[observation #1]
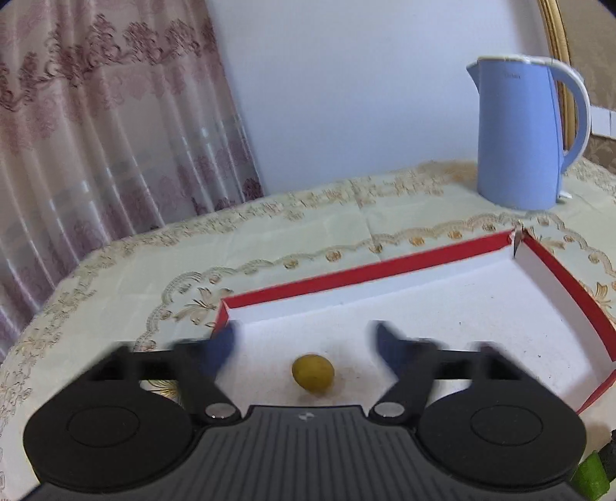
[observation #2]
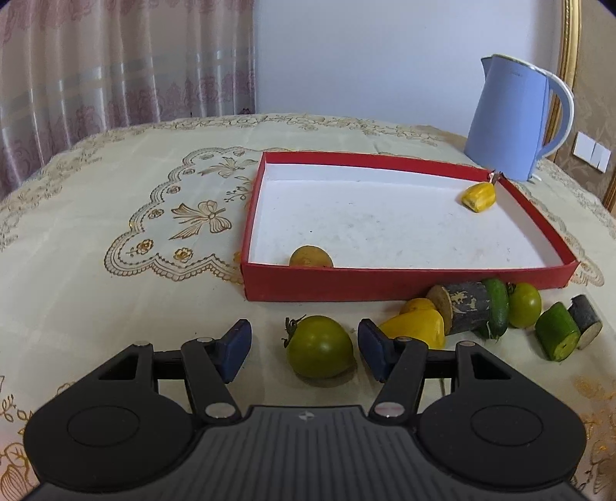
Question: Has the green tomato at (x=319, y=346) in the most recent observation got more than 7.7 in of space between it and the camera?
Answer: No.

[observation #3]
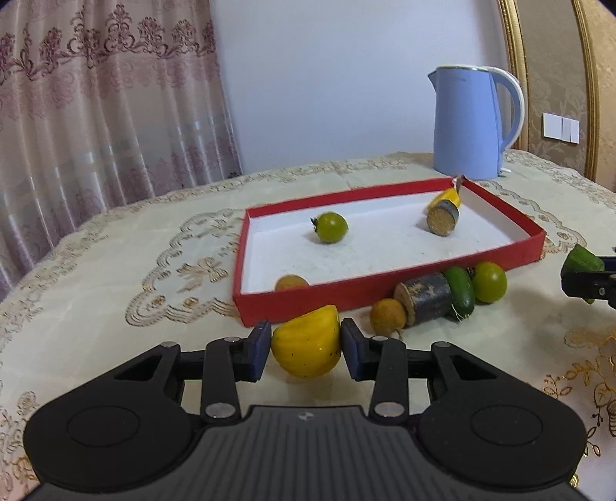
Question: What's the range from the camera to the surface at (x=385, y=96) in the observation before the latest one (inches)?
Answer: 42 in.

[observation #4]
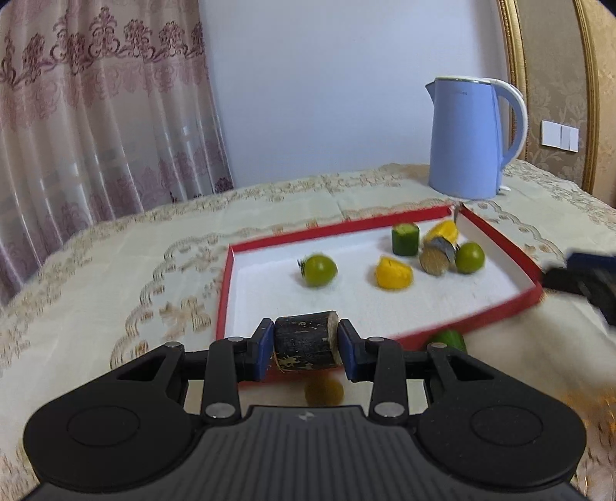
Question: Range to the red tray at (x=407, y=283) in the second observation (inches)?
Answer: 7 in.

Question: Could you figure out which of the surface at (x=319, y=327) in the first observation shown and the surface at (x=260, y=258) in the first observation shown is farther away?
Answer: The surface at (x=260, y=258) in the first observation shown.

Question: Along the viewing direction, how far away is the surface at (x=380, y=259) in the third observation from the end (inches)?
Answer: 9 in.

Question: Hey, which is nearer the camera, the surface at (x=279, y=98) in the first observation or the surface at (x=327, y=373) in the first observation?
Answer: The surface at (x=327, y=373) in the first observation.

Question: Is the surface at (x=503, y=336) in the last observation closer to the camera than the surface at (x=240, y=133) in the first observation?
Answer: Yes.

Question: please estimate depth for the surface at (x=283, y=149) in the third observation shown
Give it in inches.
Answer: 51 in.

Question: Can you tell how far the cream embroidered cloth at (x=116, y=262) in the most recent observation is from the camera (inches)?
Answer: 17 in.

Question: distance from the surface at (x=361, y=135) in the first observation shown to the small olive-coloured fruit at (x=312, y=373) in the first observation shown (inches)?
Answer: 42 in.

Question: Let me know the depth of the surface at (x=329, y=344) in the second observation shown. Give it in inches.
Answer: 5 in.

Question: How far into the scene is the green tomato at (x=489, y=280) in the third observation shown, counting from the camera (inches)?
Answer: 8 in.

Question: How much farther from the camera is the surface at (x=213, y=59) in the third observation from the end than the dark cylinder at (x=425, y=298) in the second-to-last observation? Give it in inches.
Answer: 30 in.

